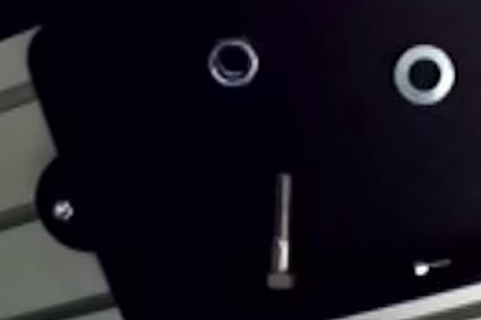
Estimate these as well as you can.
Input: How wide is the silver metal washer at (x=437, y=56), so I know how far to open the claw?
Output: 2.4 centimetres
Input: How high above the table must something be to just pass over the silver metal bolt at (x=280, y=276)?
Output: 2.2 centimetres
